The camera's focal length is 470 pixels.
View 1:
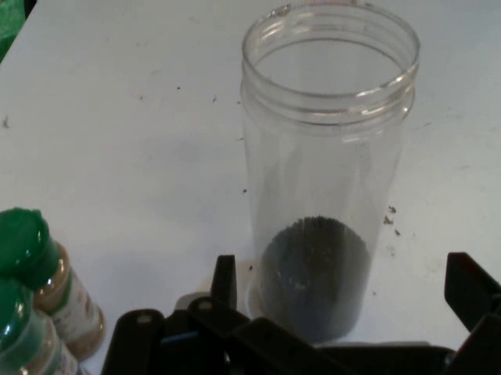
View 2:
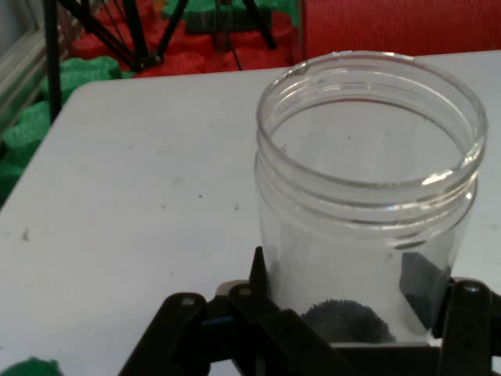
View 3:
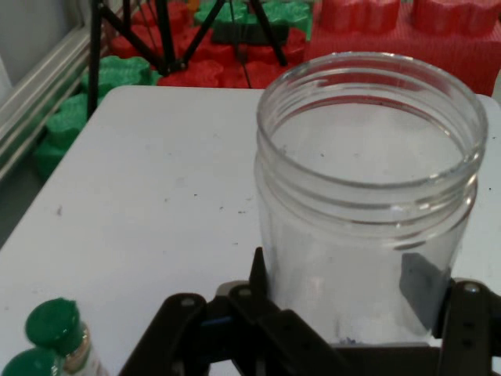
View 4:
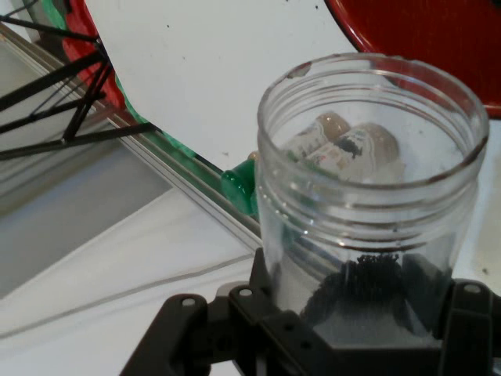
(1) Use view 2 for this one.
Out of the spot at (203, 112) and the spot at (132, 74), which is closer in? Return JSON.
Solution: {"answer": "spot at (203, 112)"}
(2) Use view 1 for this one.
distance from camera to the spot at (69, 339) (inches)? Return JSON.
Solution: {"answer_in": 10.4}
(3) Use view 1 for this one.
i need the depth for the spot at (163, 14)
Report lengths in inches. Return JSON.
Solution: {"answer_in": 21.9}
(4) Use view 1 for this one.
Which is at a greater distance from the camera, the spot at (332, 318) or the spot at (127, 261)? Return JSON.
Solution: {"answer": "spot at (127, 261)"}
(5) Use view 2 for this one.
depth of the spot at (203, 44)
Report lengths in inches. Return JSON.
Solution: {"answer_in": 35.0}
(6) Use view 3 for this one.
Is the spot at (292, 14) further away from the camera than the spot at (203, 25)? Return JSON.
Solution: {"answer": true}
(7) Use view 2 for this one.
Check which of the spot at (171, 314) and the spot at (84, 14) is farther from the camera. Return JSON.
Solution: {"answer": "spot at (84, 14)"}
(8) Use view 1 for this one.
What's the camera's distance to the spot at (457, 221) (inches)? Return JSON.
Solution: {"answer_in": 13.1}
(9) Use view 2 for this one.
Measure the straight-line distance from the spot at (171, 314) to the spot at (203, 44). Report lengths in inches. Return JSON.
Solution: {"answer_in": 32.2}
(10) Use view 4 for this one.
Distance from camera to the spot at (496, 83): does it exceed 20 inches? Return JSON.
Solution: {"answer": false}
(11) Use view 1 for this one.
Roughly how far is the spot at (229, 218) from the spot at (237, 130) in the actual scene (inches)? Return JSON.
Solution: {"answer_in": 3.8}
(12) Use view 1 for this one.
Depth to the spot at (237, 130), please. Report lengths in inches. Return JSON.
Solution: {"answer_in": 16.3}
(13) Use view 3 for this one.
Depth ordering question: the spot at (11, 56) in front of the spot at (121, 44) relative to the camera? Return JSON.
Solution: {"answer": true}
